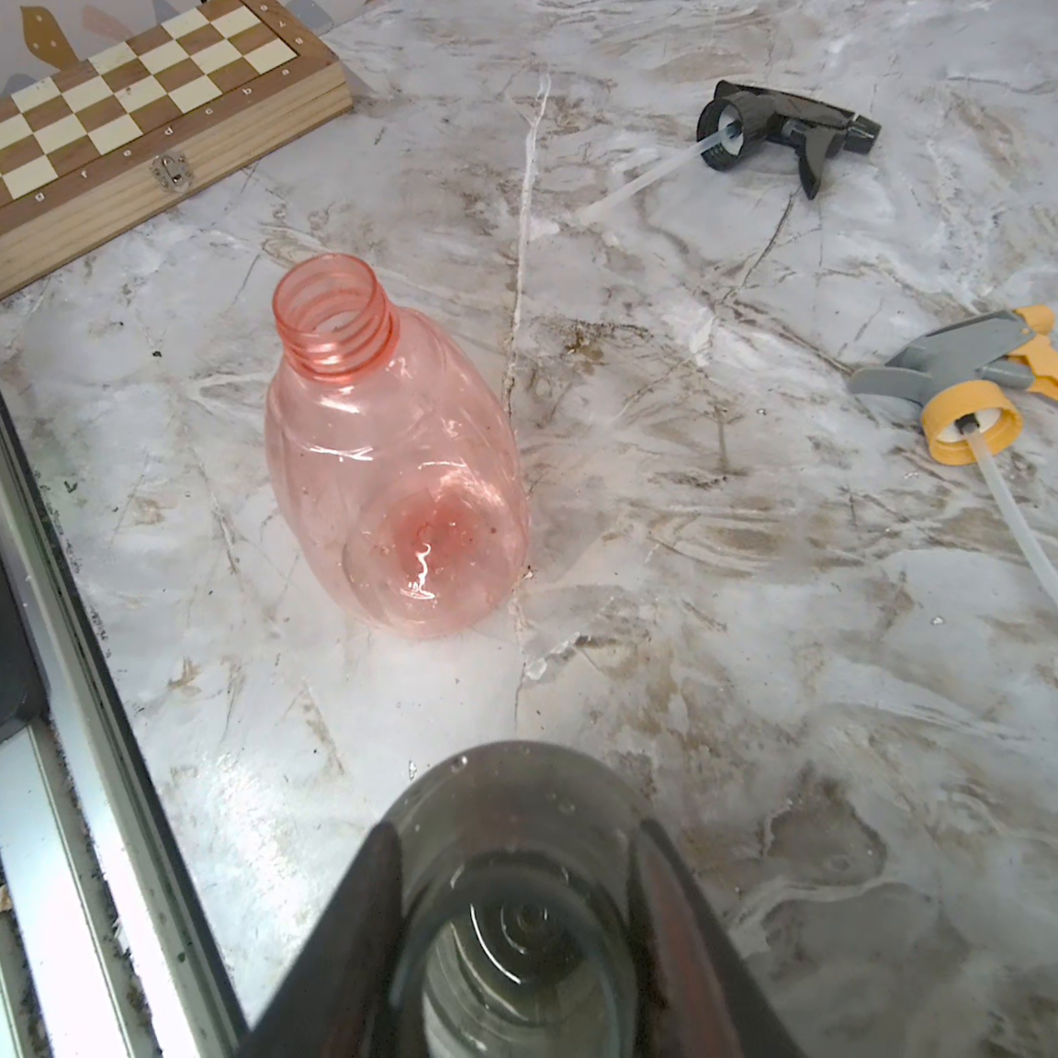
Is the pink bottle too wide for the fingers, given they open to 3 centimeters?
yes
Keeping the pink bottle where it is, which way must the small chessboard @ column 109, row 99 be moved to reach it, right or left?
right
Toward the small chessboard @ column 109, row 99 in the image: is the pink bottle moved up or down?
up
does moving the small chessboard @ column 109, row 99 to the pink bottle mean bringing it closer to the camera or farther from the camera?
closer
